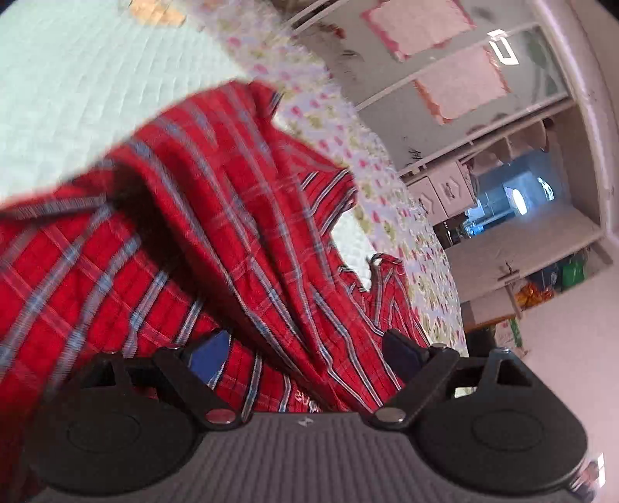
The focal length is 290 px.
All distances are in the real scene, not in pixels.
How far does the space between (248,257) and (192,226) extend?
0.038 meters

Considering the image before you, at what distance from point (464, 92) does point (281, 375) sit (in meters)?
1.947

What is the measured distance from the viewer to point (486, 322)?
1.790m

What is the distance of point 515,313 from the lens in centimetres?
178.1

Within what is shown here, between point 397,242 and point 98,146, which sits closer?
point 98,146

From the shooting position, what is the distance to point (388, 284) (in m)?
0.377

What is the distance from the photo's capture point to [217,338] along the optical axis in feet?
0.402

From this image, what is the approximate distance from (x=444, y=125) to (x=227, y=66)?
1.717m

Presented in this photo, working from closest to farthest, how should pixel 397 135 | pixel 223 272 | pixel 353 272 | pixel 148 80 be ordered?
pixel 223 272 → pixel 148 80 → pixel 353 272 → pixel 397 135

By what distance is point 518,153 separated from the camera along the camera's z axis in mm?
1733

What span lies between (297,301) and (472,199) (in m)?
2.010

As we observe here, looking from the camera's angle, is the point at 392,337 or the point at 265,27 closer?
the point at 392,337

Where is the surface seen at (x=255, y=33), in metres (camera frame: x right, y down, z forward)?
(-0.105, -0.488, 0.466)

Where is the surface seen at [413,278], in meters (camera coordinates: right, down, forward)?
(0.227, 0.035, 0.564)

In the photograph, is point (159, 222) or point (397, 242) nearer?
point (159, 222)

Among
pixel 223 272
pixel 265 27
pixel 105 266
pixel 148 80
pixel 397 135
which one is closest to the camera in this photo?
pixel 105 266

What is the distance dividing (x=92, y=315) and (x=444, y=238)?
324.9 cm

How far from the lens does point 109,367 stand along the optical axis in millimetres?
76

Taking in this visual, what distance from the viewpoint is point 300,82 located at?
1.733 feet

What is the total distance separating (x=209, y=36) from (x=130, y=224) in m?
0.343

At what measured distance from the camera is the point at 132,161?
10.8 centimetres

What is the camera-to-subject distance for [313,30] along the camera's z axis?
1.358m

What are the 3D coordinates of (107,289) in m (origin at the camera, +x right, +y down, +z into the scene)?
(-0.087, 0.013, 0.106)
